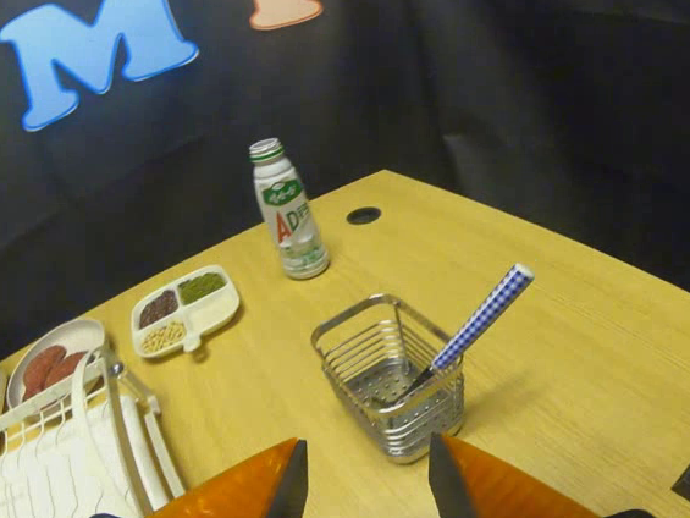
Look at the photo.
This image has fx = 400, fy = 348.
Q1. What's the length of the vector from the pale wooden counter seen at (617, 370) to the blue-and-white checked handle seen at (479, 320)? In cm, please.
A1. About 17.0 cm apart.

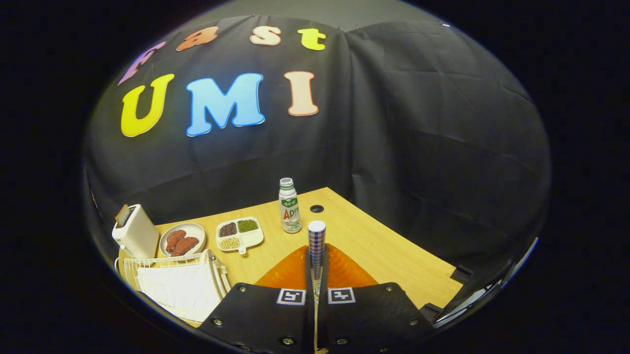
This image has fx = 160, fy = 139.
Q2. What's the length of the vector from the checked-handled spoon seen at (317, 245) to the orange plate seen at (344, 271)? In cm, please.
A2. About 3.1 cm apart.

